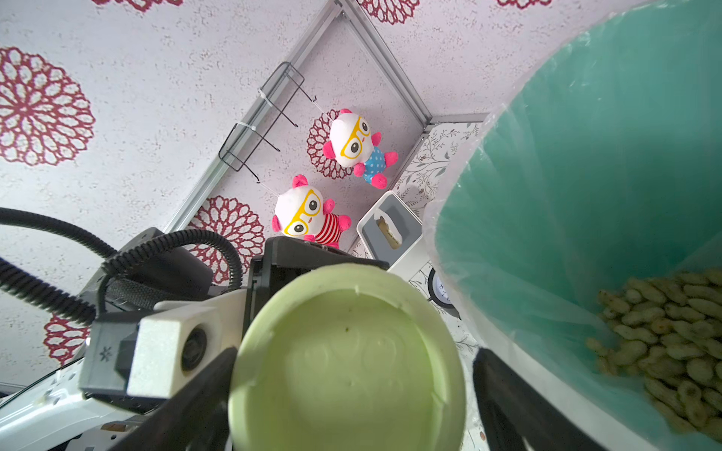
(1) Sideways distance, fingertips to the teal bin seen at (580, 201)?
Solution: 0.200 metres right
(2) Relative to my fingertips, how far to the side is the pale green lid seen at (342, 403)?
Solution: 0.006 metres left
(3) would 0.33 metres of forward travel leave the gripper short of the teal bin
Solution: No
